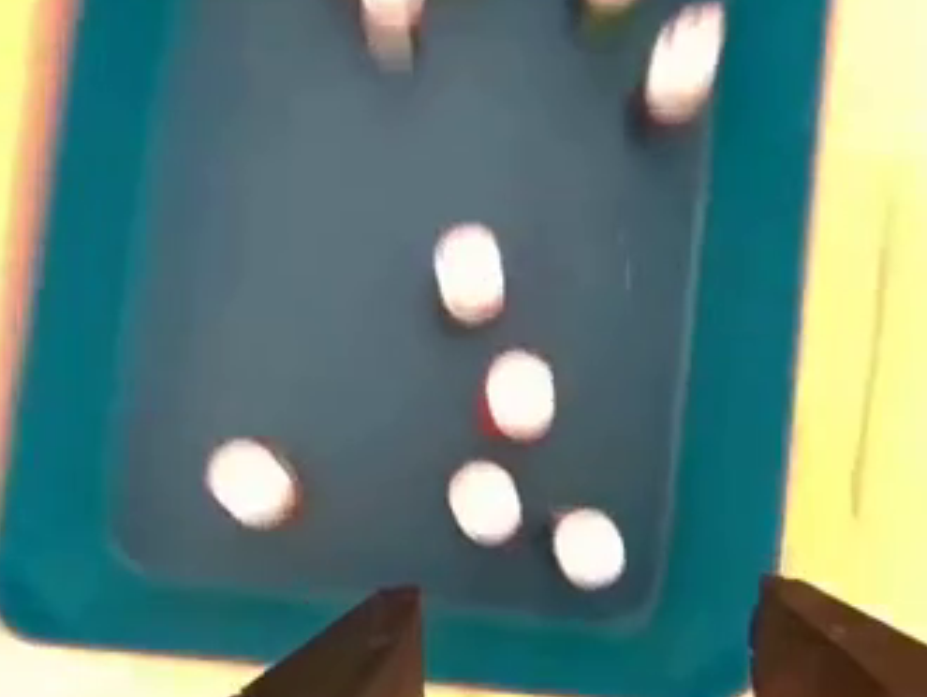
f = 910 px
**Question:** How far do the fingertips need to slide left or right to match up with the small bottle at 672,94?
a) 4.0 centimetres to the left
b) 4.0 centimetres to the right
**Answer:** b)

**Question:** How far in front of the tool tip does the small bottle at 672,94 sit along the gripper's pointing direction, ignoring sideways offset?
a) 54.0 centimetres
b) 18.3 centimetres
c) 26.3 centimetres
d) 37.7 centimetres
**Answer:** b)

